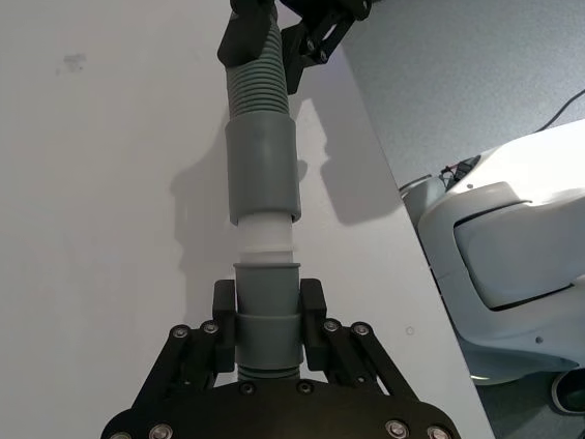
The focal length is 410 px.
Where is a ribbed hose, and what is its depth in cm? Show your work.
Position in the image: (255, 83)
Opposite edges: (227, 72), (283, 66)
Size in pixels = √((283 - 227)² + (72 - 66)²) = 56 px
Actual size ≈ 2.4 cm
Depth = focal length · actual size / size in pixels = 410 · 2.4 / 56 = 17.6 cm
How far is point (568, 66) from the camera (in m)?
1.087
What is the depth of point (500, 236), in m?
0.655
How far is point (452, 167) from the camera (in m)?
0.869
